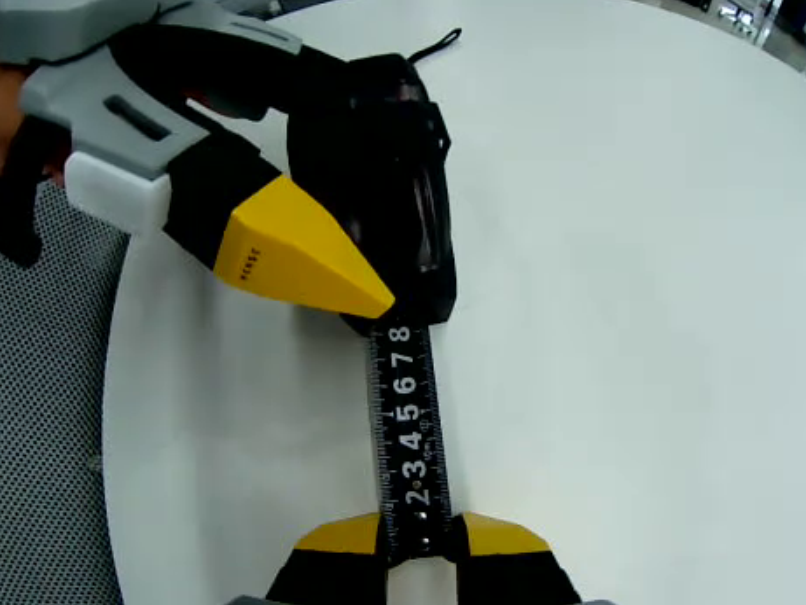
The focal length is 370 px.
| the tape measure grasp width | 2 cm. |
